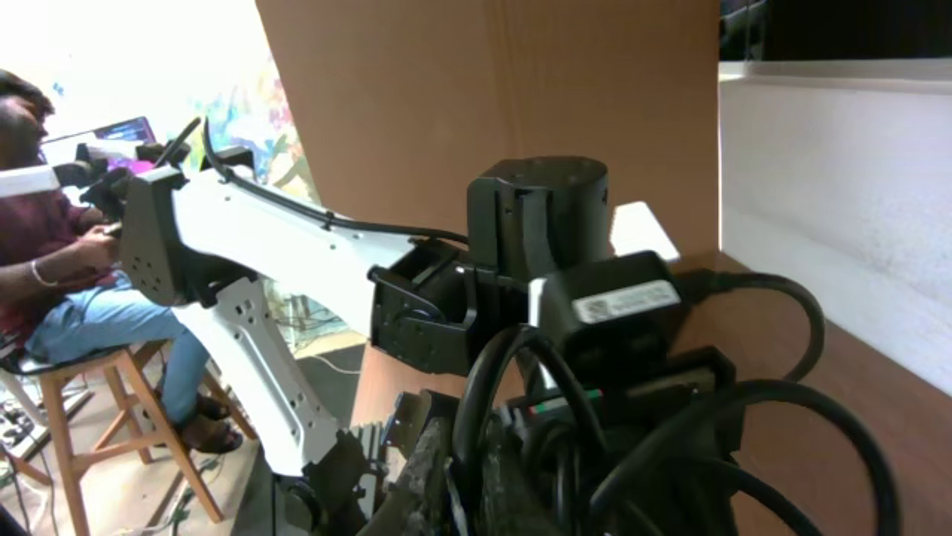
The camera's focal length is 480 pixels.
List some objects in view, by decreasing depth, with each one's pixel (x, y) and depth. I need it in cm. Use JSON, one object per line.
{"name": "wooden stool", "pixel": [122, 367], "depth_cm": 150.3}
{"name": "brown cardboard sheet", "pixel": [397, 106], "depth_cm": 89.4}

